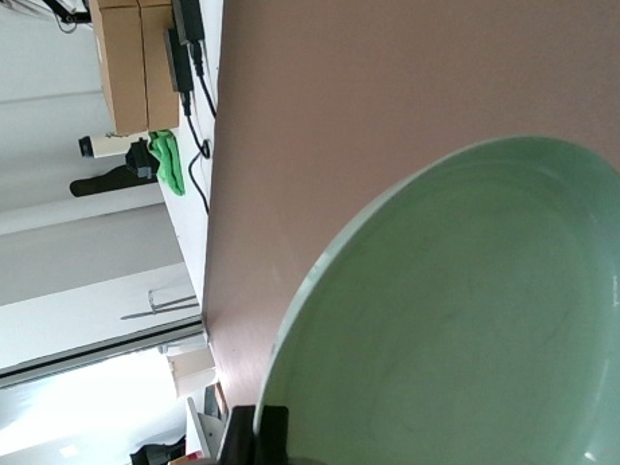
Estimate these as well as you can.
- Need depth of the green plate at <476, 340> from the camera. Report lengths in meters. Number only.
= 0.197
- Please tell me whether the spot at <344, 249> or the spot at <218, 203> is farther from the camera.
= spot at <218, 203>
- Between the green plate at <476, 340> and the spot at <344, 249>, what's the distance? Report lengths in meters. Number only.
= 0.078
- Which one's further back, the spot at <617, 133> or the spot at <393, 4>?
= spot at <393, 4>
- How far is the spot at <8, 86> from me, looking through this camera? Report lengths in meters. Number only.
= 2.554
